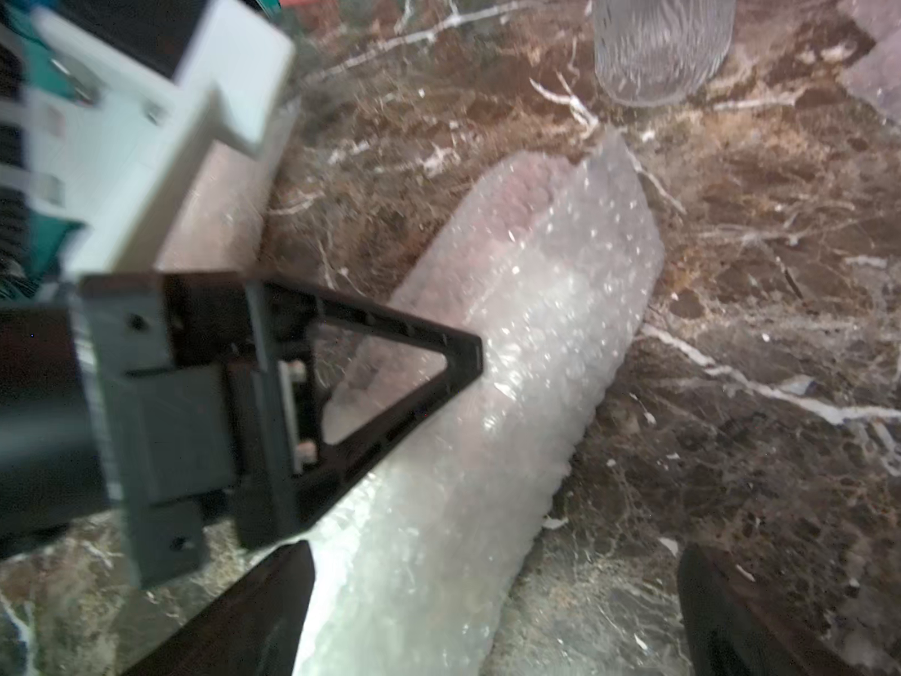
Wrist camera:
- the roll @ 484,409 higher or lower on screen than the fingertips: higher
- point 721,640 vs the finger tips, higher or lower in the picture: lower
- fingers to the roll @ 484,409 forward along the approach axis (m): 0.051
